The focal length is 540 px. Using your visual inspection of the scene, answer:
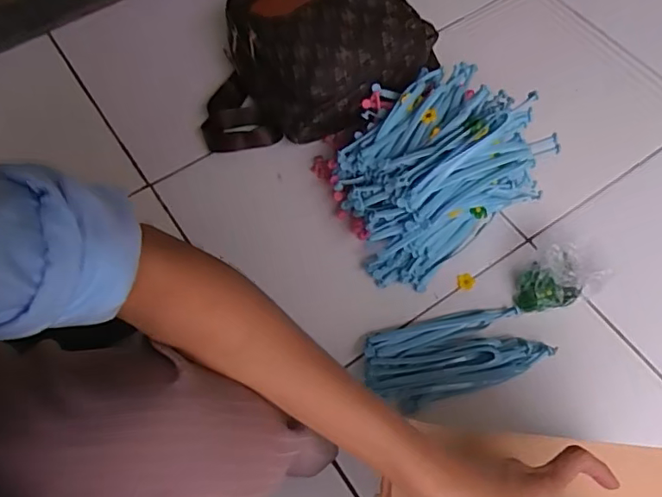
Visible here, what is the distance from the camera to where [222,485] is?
0.27m

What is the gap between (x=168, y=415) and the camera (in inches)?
10.86

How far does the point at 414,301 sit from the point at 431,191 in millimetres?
150

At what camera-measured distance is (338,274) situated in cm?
75.1

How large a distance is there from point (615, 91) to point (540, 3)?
201 millimetres

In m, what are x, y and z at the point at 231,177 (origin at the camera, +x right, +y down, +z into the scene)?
(-0.150, -0.107, 0.816)

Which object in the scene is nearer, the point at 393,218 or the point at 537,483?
the point at 537,483

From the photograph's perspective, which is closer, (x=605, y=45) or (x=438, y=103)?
(x=438, y=103)

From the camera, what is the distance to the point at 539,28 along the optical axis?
92.8 cm

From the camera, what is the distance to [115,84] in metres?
0.91

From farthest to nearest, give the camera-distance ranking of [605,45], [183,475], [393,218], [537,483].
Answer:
[605,45] > [393,218] > [537,483] > [183,475]

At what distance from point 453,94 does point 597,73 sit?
1.074ft

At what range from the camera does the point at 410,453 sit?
29.4 cm

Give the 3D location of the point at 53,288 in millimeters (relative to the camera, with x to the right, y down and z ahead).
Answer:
(-131, 19, 250)

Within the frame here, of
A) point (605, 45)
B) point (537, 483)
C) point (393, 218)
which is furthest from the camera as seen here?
point (605, 45)

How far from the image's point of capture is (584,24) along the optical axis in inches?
35.92

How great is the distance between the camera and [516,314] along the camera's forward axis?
2.312 feet

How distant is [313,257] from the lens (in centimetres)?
77.4

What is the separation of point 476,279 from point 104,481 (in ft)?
1.87

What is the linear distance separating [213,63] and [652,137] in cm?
72.0

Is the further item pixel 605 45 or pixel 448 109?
pixel 605 45

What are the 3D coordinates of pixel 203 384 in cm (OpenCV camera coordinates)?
(-7.0, 7.4, 28.9)

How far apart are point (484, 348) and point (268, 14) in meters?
0.54
